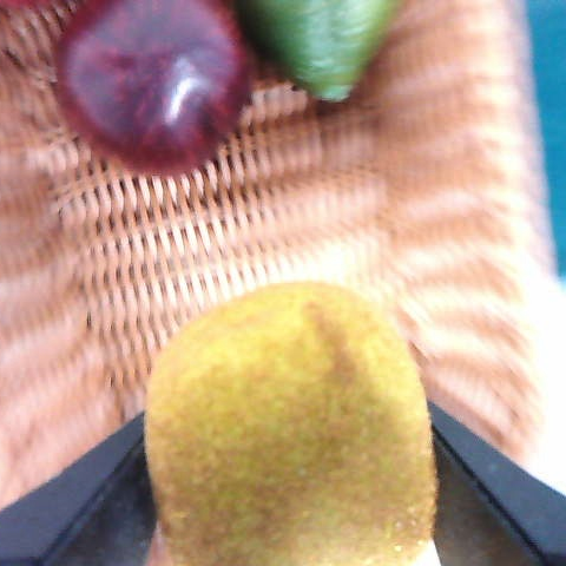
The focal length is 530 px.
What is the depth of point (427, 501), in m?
0.089
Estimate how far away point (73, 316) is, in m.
0.222
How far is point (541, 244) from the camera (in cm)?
24.6
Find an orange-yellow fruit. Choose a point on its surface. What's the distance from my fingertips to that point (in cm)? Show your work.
Where the fingertips would meet: at (297, 412), depth ≈ 12.3 cm
Orange-yellow fruit: at (288, 429), depth ≈ 8.3 cm
Ahead = object depth - fingertip depth = 8.3 - 12.3 = -4.0 cm
Right of the fingertips ≈ -0.2 cm
Down from the fingertips ≈ -0.7 cm
Distance = √(ahead² + right² + down²) = √((-4.0)² + (-0.2)² + (-0.7)²) = 4.1 cm
